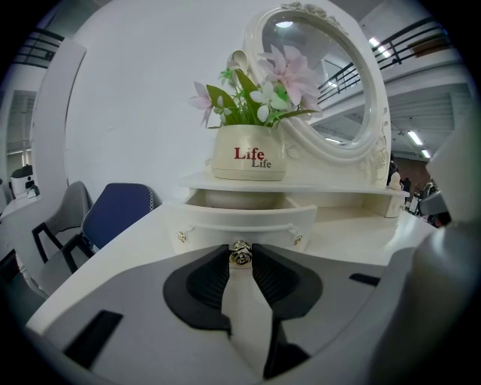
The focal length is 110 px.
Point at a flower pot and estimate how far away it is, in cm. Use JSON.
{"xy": [248, 153], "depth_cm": 14.2}
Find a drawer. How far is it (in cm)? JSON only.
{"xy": [196, 225], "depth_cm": 10.4}
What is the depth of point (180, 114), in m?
0.253
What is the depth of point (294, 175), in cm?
27.6
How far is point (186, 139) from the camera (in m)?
0.277
